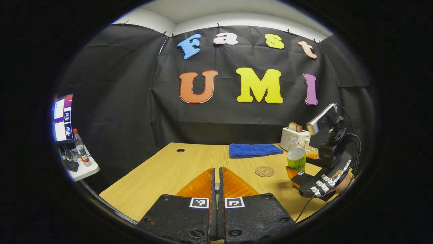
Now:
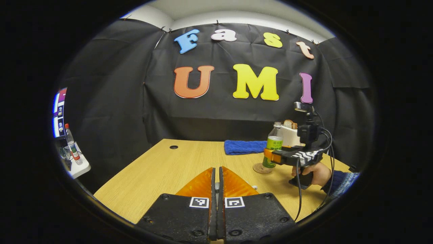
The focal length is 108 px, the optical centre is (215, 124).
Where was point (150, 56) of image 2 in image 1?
[155, 61]
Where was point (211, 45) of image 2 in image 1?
[213, 49]
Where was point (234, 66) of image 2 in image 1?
[238, 70]
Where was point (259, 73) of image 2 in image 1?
[262, 76]
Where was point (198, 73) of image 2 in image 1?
[202, 78]
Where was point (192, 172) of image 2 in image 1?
[196, 174]
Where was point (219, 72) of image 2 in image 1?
[222, 77]
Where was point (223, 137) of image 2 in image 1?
[229, 141]
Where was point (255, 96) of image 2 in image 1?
[259, 99]
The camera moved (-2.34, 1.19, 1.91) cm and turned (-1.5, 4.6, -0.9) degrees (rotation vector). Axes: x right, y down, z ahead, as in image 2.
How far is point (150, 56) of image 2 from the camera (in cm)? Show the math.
Match in image 1: (155, 61)
Lens distortion: too large to triangulate
Depth ≈ 65.2 cm
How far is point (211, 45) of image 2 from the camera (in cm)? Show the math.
Match in image 1: (213, 49)
Lens distortion: too large to triangulate
Depth ≈ 67.5 cm
